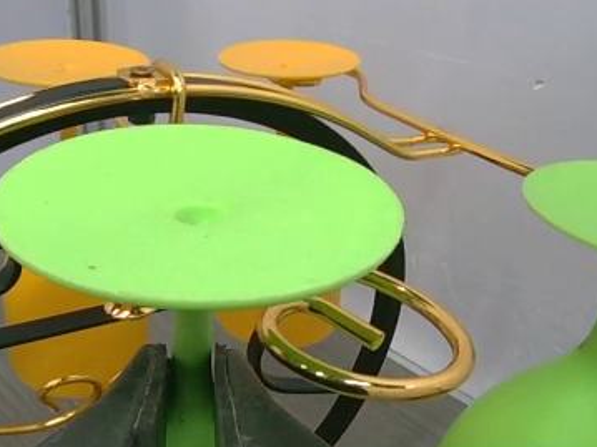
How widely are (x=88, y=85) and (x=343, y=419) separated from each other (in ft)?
0.763

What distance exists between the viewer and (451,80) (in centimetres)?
47.9

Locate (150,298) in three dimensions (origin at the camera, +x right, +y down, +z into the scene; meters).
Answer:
(-0.021, 0.011, 0.091)

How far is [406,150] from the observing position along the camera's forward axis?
0.268 meters

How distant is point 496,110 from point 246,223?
38.2 centimetres

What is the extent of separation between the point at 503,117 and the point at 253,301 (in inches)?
15.83

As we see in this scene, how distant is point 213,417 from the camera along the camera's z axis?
13.2 cm

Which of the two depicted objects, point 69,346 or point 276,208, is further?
point 69,346

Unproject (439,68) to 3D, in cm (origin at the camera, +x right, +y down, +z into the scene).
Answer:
(9.6, -10.6, 48.2)

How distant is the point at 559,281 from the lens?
0.468 m

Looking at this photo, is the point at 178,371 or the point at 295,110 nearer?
the point at 178,371

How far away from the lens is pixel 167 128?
0.152 m

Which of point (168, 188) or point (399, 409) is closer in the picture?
point (168, 188)

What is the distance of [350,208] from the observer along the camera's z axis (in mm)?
124

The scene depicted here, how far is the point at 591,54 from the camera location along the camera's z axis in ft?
1.371

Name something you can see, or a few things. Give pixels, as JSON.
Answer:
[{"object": "green glass", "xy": [197, 215]}]

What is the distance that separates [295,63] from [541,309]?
0.262 metres

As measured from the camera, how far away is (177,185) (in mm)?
127
